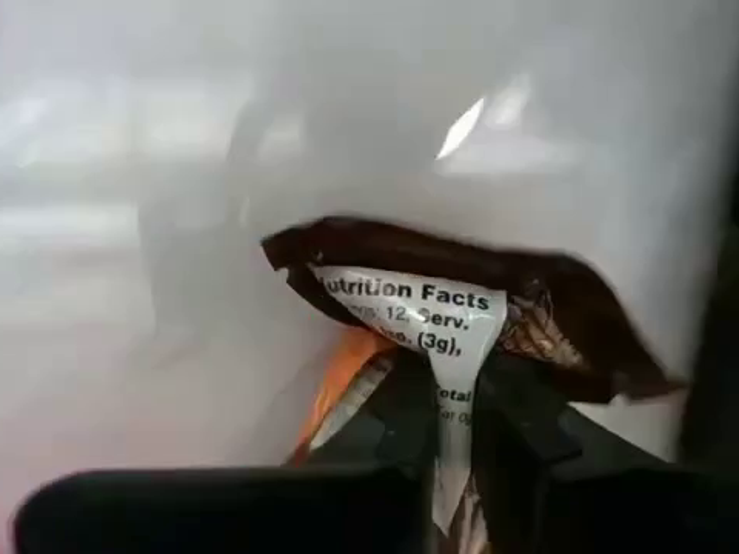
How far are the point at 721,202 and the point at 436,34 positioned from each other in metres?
0.077

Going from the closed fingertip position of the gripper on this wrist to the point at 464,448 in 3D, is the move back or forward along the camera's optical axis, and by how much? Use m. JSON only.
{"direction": "back", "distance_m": 0.020}

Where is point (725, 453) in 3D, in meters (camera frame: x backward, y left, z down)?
(-0.121, -0.092, 0.046)

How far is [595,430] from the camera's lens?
6.5 centimetres

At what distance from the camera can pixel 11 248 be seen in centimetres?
10.7

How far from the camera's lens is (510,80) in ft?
0.323

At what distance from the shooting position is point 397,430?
0.220ft

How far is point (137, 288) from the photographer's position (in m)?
0.111

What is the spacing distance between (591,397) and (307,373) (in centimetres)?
6.4

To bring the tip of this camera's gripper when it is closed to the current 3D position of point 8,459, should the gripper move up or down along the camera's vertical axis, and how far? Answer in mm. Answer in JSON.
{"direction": "down", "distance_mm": 25}

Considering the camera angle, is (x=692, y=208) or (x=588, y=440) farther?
(x=692, y=208)

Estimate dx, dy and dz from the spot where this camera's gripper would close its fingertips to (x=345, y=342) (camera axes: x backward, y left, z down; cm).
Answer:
(-0.4, 2.4, -0.4)

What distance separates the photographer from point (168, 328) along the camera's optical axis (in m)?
0.115

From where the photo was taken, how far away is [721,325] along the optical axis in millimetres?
120

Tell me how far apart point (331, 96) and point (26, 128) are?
0.057 metres

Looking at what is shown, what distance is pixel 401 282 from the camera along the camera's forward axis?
9.1 cm

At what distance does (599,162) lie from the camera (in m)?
0.106

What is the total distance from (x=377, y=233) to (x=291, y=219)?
0.021 m

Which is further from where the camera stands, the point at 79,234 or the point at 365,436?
the point at 79,234

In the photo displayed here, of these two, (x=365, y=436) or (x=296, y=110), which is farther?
(x=296, y=110)

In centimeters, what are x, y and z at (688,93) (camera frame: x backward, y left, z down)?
(-10.1, -6.8, -3.9)

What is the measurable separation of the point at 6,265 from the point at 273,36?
72 millimetres

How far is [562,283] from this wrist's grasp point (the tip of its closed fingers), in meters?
0.029

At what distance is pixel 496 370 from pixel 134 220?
7.8cm

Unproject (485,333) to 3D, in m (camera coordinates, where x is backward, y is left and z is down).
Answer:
(-0.087, -0.021, 0.010)
